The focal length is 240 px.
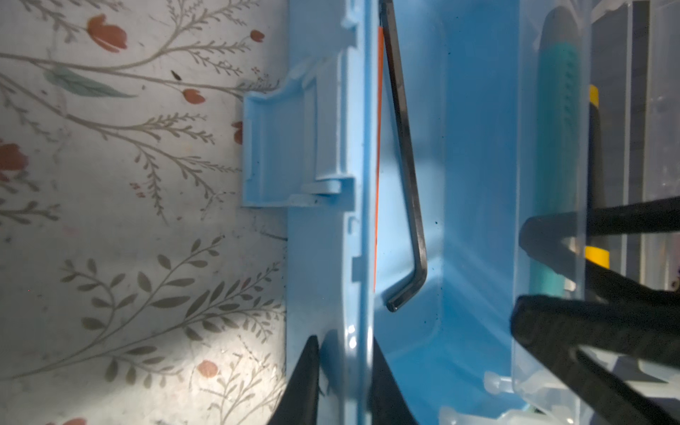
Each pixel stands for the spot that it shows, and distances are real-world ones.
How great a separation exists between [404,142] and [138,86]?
0.143 m

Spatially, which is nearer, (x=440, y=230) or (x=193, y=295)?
(x=193, y=295)

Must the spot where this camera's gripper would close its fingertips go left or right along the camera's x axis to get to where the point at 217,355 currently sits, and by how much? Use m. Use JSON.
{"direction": "left", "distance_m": 0.058}

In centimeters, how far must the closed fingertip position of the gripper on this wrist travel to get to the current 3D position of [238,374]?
6.1

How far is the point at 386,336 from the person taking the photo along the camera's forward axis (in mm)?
169

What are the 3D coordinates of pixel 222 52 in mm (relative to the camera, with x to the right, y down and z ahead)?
(-55, -70, 112)

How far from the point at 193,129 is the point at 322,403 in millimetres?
116

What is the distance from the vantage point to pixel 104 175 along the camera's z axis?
91 millimetres

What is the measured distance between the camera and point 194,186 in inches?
4.21

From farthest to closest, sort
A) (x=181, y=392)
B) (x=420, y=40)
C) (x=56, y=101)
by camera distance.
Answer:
(x=420, y=40)
(x=181, y=392)
(x=56, y=101)

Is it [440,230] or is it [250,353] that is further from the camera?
[440,230]

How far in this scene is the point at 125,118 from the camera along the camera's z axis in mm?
94

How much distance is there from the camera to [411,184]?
0.553 ft

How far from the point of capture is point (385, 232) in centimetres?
16.5

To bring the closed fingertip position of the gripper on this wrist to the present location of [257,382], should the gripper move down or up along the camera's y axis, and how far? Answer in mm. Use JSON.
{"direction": "down", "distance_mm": 32}

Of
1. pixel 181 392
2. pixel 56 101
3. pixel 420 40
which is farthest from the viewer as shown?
pixel 420 40

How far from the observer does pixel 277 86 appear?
12.6 cm

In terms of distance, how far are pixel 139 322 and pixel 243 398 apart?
0.200 feet

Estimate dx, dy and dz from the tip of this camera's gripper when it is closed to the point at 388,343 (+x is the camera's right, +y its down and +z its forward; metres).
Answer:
(0.035, 0.036, 0.076)

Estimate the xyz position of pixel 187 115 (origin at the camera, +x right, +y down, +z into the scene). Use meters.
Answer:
(-0.067, -0.040, 0.105)

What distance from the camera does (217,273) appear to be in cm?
11.3

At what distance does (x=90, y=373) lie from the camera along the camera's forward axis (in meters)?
0.090

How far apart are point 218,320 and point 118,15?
0.407 feet

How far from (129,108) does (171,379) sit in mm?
107

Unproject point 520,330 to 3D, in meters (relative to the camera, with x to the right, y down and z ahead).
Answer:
(0.057, 0.035, 0.075)

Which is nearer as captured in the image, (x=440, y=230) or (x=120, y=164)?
(x=120, y=164)

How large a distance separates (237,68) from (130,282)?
0.100 m
